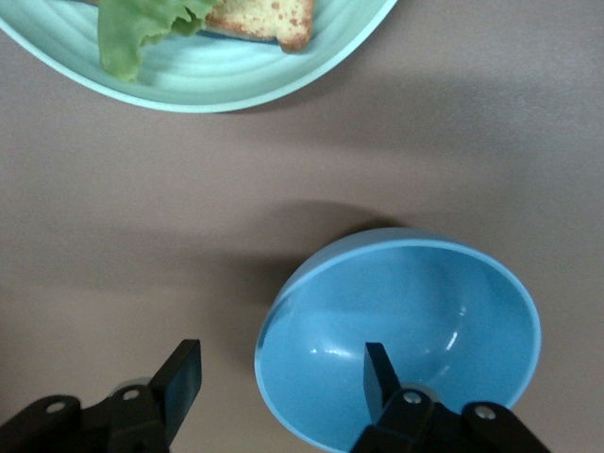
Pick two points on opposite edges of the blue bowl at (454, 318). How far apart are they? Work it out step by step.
Actual span: about 12.8 cm
Edges: (255, 368), (529, 294)
Span in the image = sqrt((529 - 255)^2 + (368 - 294)^2) = 284 px
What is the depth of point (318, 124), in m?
0.184
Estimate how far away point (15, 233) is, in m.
0.206
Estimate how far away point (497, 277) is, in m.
0.176
